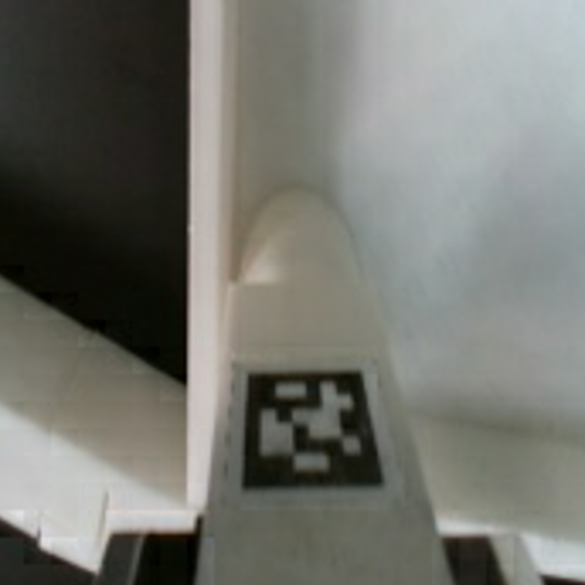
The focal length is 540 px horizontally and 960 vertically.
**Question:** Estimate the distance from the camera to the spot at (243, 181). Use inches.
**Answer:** 5.7 in

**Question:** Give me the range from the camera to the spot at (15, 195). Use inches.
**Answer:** 5.9 in

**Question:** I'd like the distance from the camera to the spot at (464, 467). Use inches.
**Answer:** 6.0 in

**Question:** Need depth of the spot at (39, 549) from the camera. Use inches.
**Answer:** 7.2 in

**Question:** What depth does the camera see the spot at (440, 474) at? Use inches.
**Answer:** 5.7 in

